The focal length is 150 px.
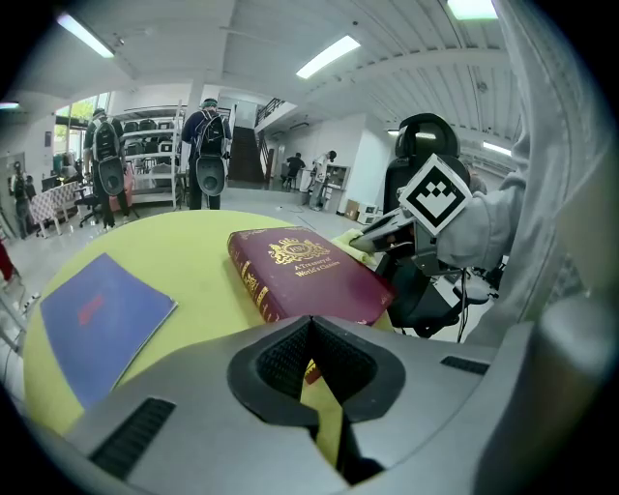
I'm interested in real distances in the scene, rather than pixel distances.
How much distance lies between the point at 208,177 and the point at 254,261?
1.82m

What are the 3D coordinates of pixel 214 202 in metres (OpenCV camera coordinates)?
(-1.260, -0.579, 1.720)

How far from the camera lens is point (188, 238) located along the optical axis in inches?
9.99

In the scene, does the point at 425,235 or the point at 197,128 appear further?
the point at 197,128

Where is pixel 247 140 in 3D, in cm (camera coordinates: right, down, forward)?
(-290.2, -497.0, 574.5)

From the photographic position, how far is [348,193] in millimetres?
4012

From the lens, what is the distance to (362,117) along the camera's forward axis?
3.04 m

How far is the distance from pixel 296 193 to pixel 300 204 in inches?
14.04

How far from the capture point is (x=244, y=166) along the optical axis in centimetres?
531.7

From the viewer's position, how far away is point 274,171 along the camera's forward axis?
18.475 ft

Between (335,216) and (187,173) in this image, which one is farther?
(335,216)

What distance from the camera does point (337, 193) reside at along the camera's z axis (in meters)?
4.07

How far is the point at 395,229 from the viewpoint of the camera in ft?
0.62

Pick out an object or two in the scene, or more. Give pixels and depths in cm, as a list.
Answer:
- book (309,276): 17.4 cm

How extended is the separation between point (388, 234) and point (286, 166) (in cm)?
524.9

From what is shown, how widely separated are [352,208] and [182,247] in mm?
4339

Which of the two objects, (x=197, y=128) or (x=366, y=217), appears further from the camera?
(x=366, y=217)

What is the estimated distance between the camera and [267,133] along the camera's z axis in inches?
230.02
